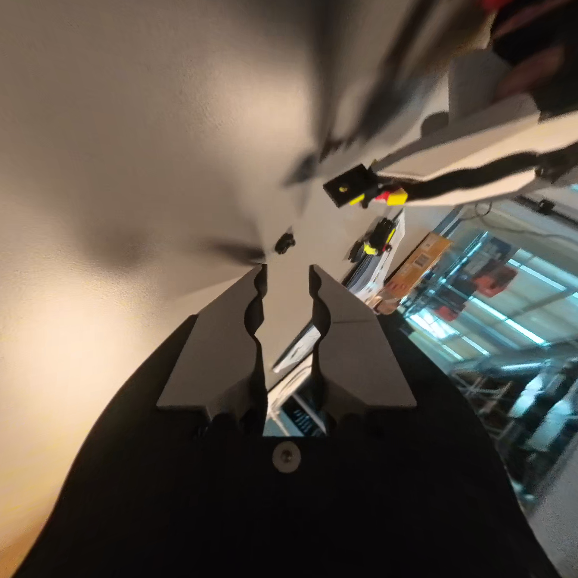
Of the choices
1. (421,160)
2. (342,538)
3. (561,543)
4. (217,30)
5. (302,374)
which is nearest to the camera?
(342,538)

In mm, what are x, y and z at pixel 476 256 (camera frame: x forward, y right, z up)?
(3624, 2805, 479)

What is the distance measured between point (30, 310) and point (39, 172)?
0.148ft

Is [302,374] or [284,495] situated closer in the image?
[284,495]

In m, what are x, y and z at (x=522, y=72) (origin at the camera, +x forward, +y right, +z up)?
(0.106, 0.102, 0.095)

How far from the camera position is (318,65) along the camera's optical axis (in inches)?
3.66

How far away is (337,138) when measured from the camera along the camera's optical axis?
0.127 meters

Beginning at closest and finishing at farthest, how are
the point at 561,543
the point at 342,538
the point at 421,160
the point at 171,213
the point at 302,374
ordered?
the point at 342,538 → the point at 171,213 → the point at 421,160 → the point at 302,374 → the point at 561,543

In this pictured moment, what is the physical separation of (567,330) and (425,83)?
17.907ft

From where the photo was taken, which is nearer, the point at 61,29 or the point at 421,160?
the point at 61,29

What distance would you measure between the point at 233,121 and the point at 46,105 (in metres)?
0.049

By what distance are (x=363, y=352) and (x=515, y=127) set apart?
0.376 ft

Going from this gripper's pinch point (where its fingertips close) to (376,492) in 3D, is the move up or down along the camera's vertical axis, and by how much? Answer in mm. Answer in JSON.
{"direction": "down", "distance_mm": 51}

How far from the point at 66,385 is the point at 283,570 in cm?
11.8

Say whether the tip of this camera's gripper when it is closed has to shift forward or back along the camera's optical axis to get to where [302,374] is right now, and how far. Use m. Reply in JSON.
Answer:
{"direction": "forward", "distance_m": 0.341}

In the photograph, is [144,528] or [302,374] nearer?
[144,528]

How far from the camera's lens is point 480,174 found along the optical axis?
0.142 meters

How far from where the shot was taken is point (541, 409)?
10.555 feet

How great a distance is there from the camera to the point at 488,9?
5.70 inches

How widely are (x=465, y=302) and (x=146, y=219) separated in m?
5.661

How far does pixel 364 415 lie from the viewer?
6.3cm

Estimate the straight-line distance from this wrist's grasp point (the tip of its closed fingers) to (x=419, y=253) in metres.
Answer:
0.462

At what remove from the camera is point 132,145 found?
69mm

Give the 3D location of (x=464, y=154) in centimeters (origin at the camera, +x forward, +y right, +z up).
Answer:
(11.1, 8.1, 6.2)

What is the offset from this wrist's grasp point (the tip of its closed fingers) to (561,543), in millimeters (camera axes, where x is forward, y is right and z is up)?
(1693, 2078, -1949)

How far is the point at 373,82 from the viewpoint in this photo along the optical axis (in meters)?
0.119

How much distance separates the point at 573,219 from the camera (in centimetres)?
231.4
